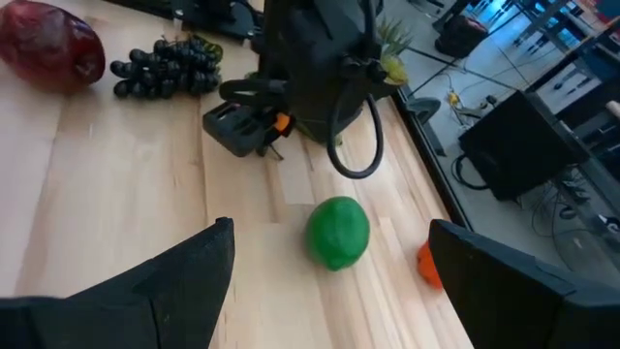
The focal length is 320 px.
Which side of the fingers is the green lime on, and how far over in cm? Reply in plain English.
Estimate: 2.0 centimeters to the right.

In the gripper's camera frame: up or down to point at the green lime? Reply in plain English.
I'd say down.

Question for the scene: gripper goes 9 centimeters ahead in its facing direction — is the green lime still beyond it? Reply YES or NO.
YES

